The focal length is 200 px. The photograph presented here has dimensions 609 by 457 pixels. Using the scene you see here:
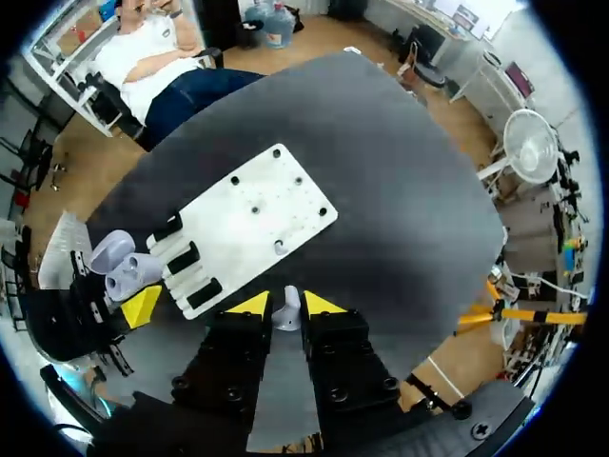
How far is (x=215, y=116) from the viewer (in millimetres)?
343

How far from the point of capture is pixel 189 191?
313mm

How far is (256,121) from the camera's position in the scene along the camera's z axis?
0.340m

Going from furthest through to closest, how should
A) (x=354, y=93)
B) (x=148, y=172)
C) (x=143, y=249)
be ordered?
(x=354, y=93), (x=148, y=172), (x=143, y=249)

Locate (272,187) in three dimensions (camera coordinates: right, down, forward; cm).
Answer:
(-3.2, -5.4, 30.9)

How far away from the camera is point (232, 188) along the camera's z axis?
1.010 ft

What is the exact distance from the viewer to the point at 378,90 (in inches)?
14.44

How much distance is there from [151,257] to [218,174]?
0.226 metres

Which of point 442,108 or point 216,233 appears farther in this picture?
point 442,108

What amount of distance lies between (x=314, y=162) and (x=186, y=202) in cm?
22.9

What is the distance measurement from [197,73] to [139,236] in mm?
747

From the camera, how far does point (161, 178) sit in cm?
31.9

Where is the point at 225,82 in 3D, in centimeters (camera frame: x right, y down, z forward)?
(-27.8, -56.8, 64.2)

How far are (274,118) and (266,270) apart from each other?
0.271 m

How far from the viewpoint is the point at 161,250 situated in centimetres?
28.6

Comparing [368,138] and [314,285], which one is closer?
[314,285]

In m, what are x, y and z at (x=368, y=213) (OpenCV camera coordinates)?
(0.121, -0.013, 0.310)

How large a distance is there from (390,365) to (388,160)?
14.76 inches

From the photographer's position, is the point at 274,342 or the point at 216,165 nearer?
the point at 274,342

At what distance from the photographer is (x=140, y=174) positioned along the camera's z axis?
1.054 ft

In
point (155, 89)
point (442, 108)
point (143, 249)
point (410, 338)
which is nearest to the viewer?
point (410, 338)

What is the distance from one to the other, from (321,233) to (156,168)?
1.108ft

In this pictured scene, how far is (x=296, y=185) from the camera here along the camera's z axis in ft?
1.016
